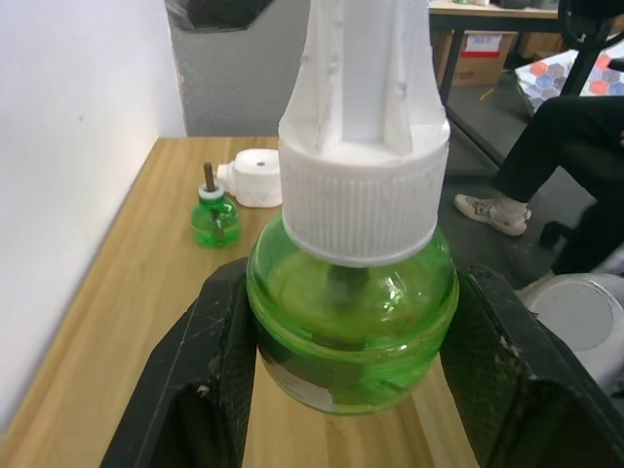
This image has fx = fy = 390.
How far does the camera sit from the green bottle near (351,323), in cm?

Its depth is about 6.4 centimetres.

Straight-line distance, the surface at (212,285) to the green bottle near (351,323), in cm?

Close to 2.7 centimetres.

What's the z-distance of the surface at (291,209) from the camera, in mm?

Approximately 63 millimetres.

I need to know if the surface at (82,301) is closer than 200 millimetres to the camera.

no

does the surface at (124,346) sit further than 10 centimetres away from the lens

yes

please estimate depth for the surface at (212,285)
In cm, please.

That's 7.2 centimetres.

